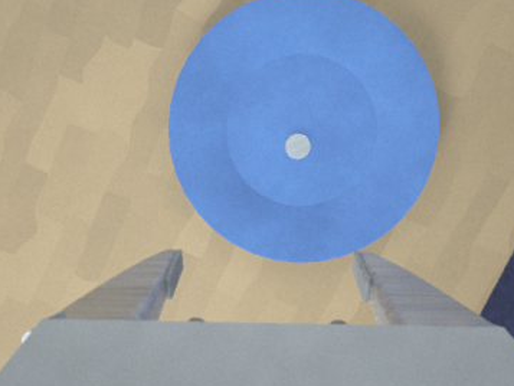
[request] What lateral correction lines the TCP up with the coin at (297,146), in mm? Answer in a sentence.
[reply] In the left-right direction, the coin at (297,146) is displaced from the claw by 28 millimetres right.
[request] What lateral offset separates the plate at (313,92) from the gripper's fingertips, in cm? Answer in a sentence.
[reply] Laterally, the plate at (313,92) lies away from the gripper tips by 4.2 centimetres right.
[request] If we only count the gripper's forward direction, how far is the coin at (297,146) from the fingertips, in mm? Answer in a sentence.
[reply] In the pointing direction, the distance still to close between the jaws and the coin at (297,146) is 215 millimetres.
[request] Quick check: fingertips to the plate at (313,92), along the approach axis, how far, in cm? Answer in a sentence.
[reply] For the fingertips to be even with the plate at (313,92), the arm must advance 22.9 centimetres.
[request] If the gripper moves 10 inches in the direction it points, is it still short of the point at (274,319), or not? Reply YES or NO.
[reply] NO
